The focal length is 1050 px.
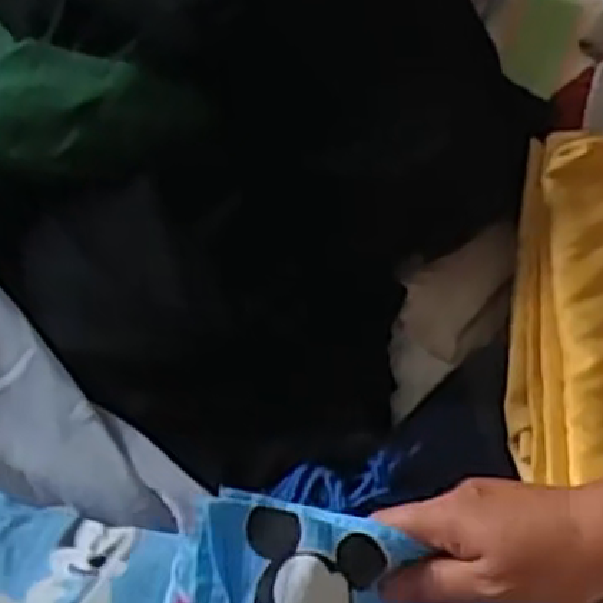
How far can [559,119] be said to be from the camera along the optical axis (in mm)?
923

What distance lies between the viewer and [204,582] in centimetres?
47.9

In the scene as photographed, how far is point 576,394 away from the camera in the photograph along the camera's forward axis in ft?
2.13

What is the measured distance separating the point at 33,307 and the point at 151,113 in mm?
145

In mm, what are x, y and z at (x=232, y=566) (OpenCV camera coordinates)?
(-32, 124, 481)

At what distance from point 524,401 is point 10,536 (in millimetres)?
328

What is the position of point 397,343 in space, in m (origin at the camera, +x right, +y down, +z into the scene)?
(0.067, 0.030, 0.727)

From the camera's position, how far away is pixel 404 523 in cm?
48.8

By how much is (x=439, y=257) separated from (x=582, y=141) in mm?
142

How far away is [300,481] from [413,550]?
0.14 m

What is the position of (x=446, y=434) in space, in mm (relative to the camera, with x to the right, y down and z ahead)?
(86, 80, 618)

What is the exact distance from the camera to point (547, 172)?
79.5cm

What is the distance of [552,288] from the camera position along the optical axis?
2.370 feet

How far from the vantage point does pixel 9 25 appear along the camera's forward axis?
30.21 inches

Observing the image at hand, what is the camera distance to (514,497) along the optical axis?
471mm

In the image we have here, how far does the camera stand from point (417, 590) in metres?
0.48
